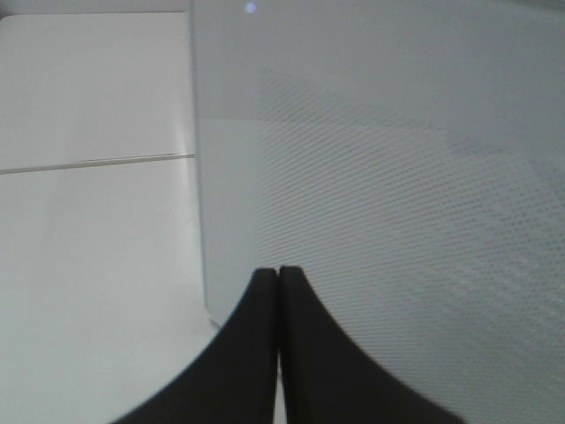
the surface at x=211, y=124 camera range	8.8 inches
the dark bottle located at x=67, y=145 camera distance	No dark bottle in view
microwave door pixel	x=397, y=177
